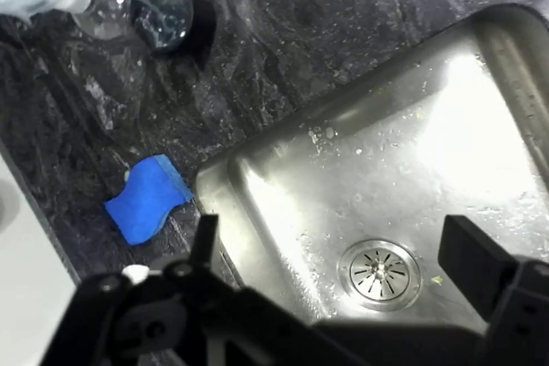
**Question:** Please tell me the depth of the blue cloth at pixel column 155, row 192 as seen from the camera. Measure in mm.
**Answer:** 498 mm

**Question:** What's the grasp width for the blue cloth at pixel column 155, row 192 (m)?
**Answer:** 0.068 m

